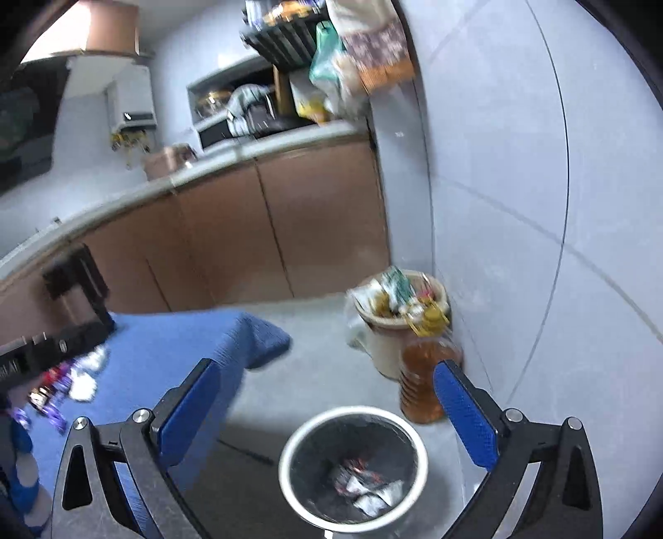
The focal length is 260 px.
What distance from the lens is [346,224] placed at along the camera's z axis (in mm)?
982

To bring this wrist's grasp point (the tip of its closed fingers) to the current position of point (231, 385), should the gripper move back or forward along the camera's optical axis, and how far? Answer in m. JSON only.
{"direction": "forward", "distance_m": 0.225}

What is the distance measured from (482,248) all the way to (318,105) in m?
1.222

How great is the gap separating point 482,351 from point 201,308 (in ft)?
3.909

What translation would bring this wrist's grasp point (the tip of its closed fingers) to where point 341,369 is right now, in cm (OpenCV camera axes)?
(4.9, 25.5, 76.2)

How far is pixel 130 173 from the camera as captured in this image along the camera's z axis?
117.6cm

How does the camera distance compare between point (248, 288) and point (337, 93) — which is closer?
point (337, 93)

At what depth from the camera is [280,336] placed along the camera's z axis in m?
0.494

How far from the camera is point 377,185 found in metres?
0.887

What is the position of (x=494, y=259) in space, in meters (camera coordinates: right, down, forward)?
(0.270, -0.047, 0.346)

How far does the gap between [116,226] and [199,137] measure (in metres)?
1.003

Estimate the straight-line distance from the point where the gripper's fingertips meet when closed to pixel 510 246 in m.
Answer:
0.313

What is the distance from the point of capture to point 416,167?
672 millimetres

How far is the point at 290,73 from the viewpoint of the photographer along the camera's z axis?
42.39 inches

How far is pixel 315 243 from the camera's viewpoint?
3.406 feet

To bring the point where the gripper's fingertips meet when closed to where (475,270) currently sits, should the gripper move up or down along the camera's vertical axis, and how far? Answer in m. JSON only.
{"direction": "up", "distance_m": 0.072}

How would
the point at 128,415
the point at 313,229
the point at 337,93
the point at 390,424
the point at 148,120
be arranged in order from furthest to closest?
the point at 148,120
the point at 313,229
the point at 337,93
the point at 390,424
the point at 128,415

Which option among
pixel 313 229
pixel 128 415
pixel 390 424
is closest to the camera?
pixel 128 415

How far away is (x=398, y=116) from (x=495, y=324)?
0.611m

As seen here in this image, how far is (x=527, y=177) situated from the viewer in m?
0.206

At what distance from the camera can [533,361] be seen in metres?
0.234

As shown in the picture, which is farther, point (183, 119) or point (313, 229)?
point (183, 119)

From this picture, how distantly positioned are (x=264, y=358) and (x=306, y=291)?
698 millimetres

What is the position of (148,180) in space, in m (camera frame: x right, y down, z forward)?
(-1.219, -0.734, 1.311)

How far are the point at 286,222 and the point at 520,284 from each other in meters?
0.889

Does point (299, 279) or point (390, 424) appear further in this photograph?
point (299, 279)

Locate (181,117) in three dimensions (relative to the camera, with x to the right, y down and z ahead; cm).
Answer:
(-99.9, -117.1, 123.9)
